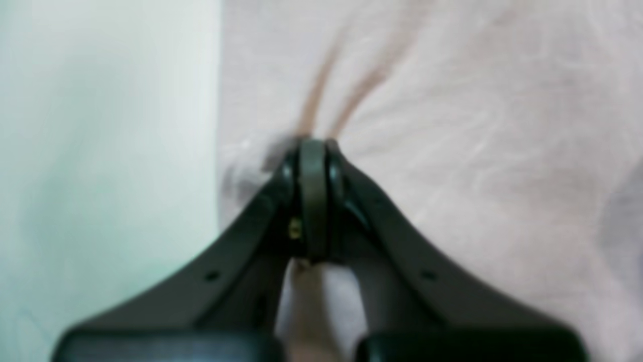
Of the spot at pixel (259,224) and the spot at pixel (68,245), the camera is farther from the spot at pixel (68,245).
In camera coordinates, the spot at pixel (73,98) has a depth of 13.3cm.
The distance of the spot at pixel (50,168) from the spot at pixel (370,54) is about 16.6cm.
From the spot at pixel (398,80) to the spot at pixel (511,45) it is 5.4cm.
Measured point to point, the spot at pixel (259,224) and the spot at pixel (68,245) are 13.0cm apart.
